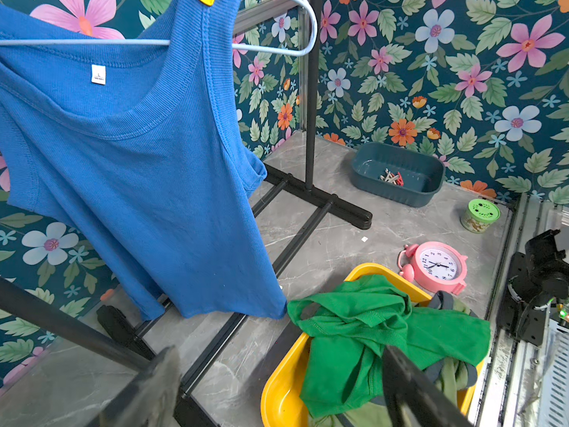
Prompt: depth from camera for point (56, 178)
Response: Roughly 30.4cm.

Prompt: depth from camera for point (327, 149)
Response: Roughly 95.1cm.

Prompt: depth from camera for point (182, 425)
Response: Roughly 42.4cm.

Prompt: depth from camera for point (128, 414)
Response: Roughly 6.4cm.

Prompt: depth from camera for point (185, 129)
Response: Roughly 25.7cm.

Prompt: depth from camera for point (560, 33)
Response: Roughly 53.6cm.

